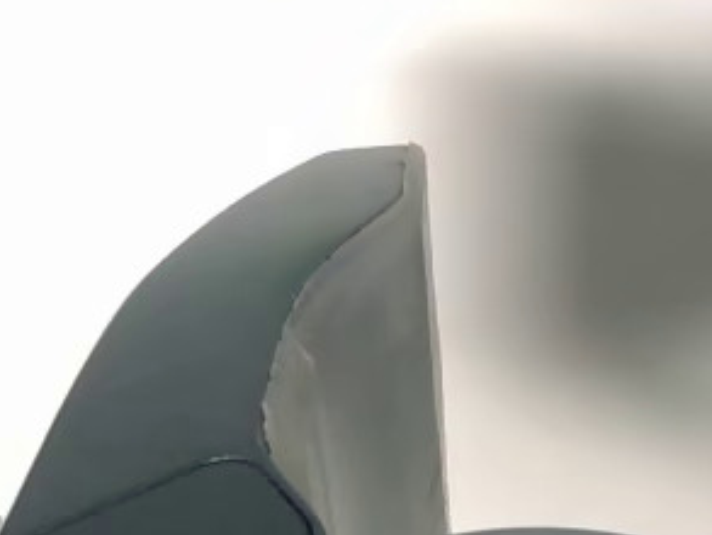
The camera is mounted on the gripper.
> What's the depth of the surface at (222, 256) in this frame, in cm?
roughly 10.0 cm
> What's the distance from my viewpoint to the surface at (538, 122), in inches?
roughly 9.9 in
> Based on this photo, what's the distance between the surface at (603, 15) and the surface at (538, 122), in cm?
roughly 3.3 cm
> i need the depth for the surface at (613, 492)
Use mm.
roughly 307 mm
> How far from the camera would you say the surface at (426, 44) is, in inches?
roughly 9.7 in
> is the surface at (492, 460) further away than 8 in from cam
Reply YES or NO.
YES
